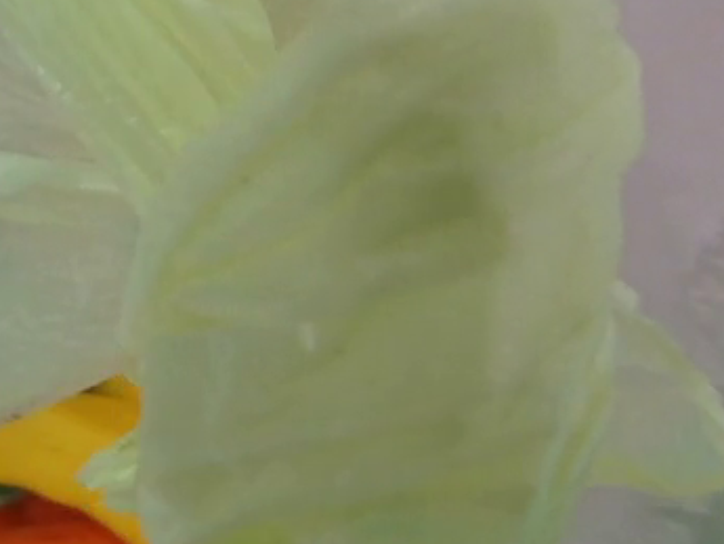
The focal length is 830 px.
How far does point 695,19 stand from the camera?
1.604 feet

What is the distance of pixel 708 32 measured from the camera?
19.25 inches

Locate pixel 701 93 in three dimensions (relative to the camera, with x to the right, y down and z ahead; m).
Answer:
(0.198, -0.104, 0.468)

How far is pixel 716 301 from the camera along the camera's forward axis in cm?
41.9

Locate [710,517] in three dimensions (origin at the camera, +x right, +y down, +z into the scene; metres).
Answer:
(0.158, 0.111, 0.376)

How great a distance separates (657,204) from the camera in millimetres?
427

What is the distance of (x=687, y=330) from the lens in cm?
40.6

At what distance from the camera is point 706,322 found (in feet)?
1.354

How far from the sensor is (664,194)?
16.96 inches

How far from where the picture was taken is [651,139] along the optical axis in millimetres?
441

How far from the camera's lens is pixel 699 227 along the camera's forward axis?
0.432 metres
